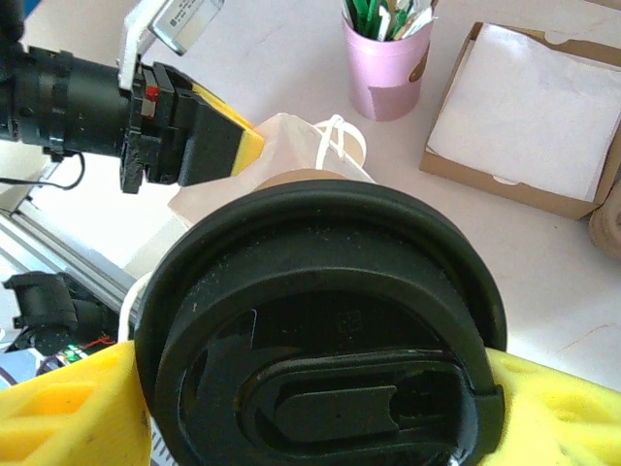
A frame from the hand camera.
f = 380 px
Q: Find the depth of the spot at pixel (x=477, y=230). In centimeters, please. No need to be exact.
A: Depth: 50 cm.
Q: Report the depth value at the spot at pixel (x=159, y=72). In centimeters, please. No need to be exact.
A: About 25 cm.
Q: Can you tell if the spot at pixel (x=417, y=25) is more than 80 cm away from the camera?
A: no
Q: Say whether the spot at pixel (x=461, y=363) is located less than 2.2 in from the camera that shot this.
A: no
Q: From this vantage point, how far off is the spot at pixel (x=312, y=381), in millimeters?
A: Around 74 mm.
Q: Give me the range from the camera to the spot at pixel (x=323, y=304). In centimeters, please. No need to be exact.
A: 7 cm, roughly.
